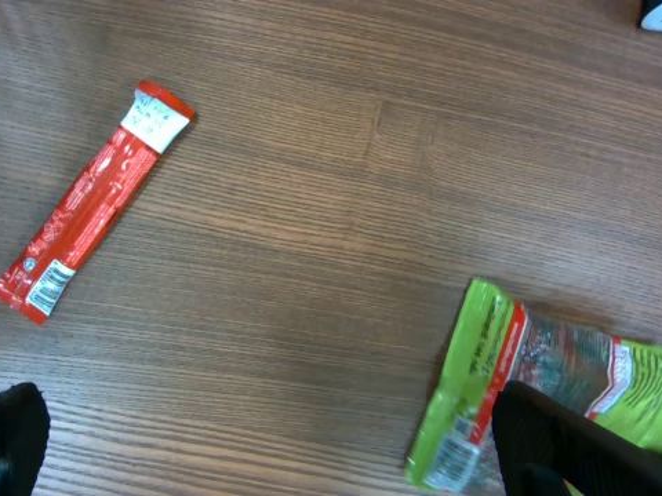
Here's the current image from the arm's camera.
(1) Which vertical line of a 3x3 composition grid lies farther from the red-and-white packet located at (31, 284): right or left?
Solution: right
(2) If the red-and-white packet located at (31, 284) is the target, which direction of camera turn would correct the aim, right or left?
Solution: left
